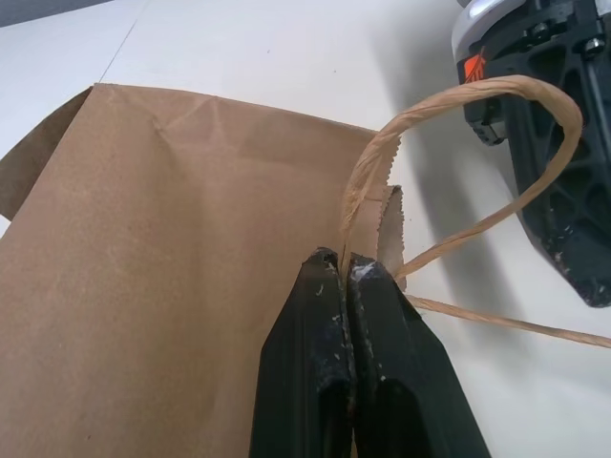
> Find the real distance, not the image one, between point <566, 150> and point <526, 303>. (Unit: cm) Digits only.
9.6
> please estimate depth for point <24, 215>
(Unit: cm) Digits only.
11.5
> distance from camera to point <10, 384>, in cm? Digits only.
9.2
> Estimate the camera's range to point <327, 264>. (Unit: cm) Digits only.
8.3
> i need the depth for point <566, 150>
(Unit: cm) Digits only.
8.7
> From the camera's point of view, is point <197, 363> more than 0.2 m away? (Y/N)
N
